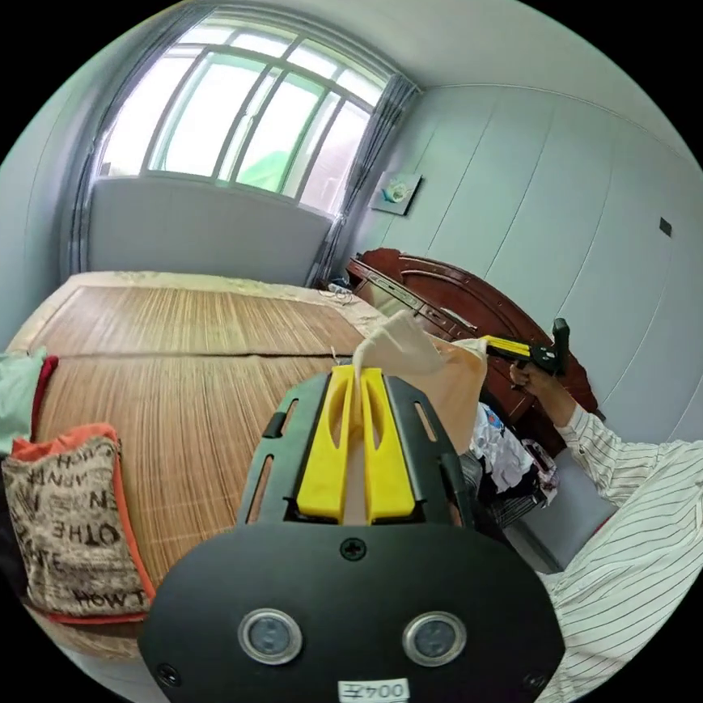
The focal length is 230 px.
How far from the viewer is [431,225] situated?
205.0cm

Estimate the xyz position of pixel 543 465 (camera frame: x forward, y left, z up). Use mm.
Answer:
(938, -1131, -638)

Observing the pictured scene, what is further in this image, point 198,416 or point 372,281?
point 372,281

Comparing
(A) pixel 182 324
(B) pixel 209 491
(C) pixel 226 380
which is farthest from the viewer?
(A) pixel 182 324

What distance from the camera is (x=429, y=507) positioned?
5.6 centimetres

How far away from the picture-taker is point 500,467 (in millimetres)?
876

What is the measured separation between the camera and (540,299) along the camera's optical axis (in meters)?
1.340

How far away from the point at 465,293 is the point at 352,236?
1847mm

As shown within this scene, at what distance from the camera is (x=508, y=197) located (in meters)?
1.443

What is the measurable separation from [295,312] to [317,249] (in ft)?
5.346

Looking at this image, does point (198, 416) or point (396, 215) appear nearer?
point (198, 416)

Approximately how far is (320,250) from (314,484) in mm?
3090

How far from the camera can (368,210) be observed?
2.689 metres

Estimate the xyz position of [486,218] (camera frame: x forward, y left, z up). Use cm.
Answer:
(162.5, -117.2, 119.2)

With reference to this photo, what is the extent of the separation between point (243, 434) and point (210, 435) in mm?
100

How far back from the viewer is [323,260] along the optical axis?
2.845 metres

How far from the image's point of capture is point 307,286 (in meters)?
2.931

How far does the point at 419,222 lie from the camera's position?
215.3 centimetres

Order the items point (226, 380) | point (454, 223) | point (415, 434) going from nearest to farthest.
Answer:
point (415, 434) → point (226, 380) → point (454, 223)

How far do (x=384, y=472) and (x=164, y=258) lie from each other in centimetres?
272.2

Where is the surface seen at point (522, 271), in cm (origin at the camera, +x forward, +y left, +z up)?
(143.9, -132.4, 65.6)

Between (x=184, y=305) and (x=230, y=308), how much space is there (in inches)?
10.89
